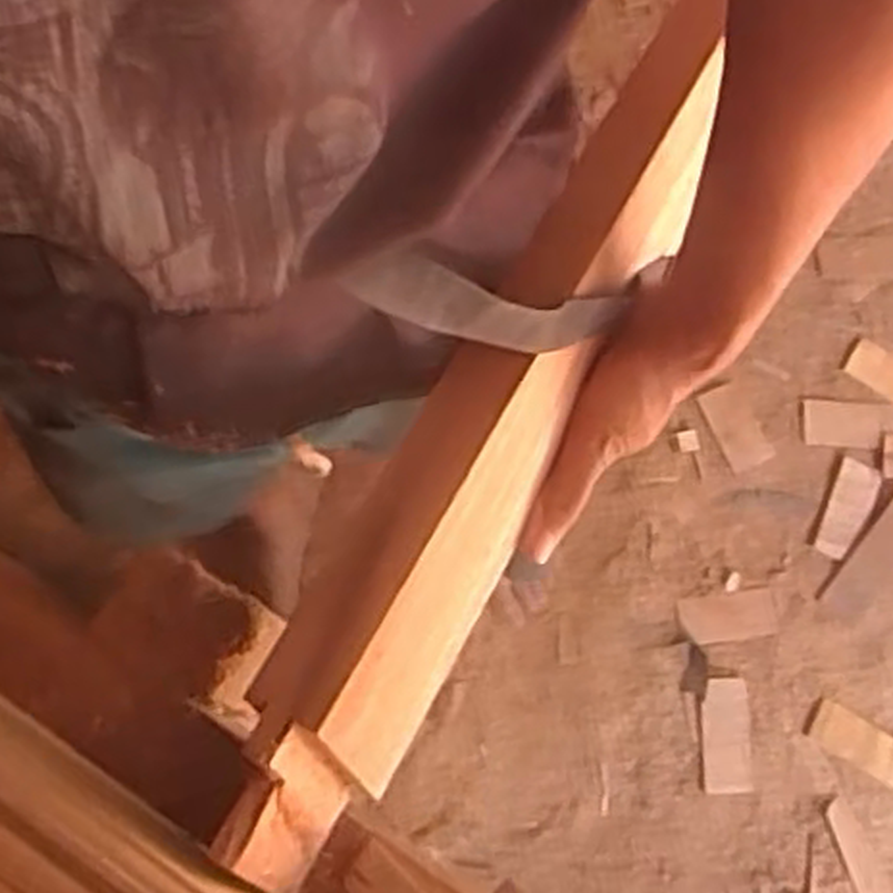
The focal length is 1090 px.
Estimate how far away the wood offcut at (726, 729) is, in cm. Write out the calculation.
Endpoints: (723, 677), (728, 796)
Actual span ~ 13.5 cm
Apparent span = sqrt((728 - 723)**2 + (796 - 677)**2) = 119 px
Distance = focal length * actual span / apparent span = 1090 * 13.5 / 119 = 123.7 cm
